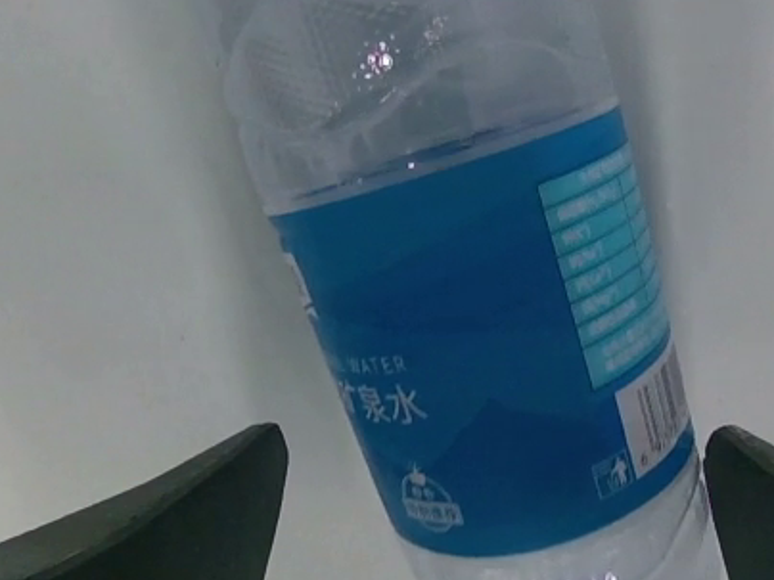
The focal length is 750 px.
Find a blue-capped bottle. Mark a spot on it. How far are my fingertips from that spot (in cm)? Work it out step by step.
Where the fingertips would meet: pixel (493, 443), depth ~ 14.9 cm
Blue-capped bottle: pixel (407, 46), depth ~ 10.7 cm
Ahead = object depth - fingertip depth = 10.7 - 14.9 = -4.2 cm
Right of the fingertips ~ -1.2 cm
Down from the fingertips ~ -6.2 cm
Total distance = sqrt(ahead**2 + right**2 + down**2) = sqrt((-4.2)**2 + (-1.2)**2 + (-6.2)**2) = 7.6 cm
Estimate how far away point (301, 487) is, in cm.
19.0
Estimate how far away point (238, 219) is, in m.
0.168
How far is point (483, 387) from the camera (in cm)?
11.6
